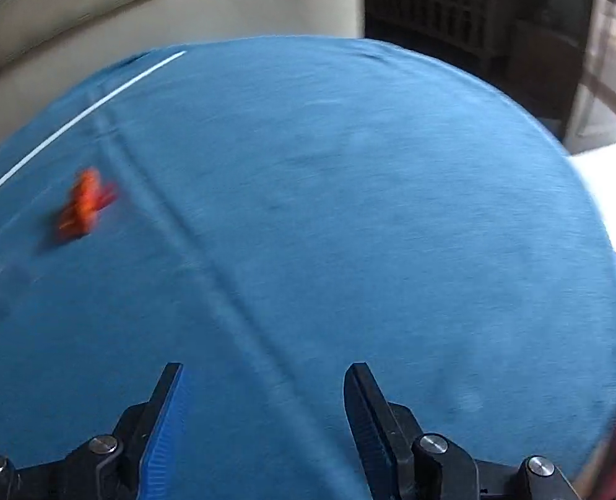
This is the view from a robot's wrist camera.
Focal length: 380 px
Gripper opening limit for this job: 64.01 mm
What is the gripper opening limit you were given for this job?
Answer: 64.01 mm
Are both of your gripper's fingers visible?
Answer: Yes, both fingers can be seen.
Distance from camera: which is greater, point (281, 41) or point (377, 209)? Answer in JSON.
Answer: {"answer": "point (281, 41)"}
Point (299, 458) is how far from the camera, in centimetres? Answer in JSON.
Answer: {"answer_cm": 17.8}
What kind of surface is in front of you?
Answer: It is a rounded surface covered with a blue cloth.
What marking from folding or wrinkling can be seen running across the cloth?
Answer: A long crease
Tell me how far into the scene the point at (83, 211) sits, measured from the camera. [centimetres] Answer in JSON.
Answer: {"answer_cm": 29.6}
